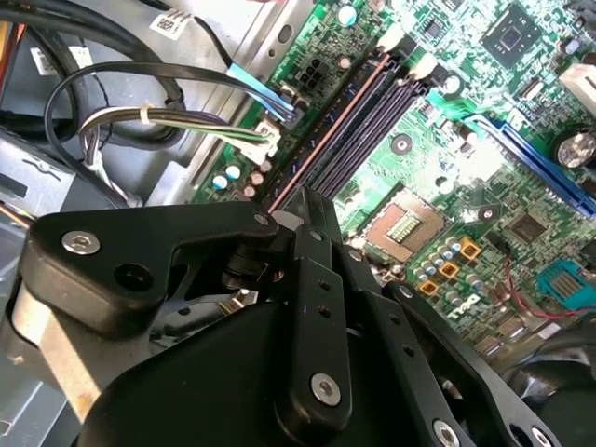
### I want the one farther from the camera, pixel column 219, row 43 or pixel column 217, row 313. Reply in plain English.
Of pixel column 219, row 43 and pixel column 217, row 313, the more remote from the camera is pixel column 217, row 313.

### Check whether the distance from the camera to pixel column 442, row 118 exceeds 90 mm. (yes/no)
Yes

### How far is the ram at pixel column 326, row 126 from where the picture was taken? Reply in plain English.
Seen from the camera, the ram at pixel column 326, row 126 lies at a depth of 177 mm.

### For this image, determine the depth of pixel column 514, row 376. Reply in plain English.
In this image, the depth of pixel column 514, row 376 is roughly 224 mm.

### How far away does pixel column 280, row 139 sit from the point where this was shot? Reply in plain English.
The camera sees pixel column 280, row 139 at a depth of 195 mm.

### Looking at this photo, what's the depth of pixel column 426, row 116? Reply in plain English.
The z-distance from the camera to pixel column 426, row 116 is 201 mm.

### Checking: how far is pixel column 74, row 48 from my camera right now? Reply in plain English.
Measured from the camera, pixel column 74, row 48 is 178 mm away.

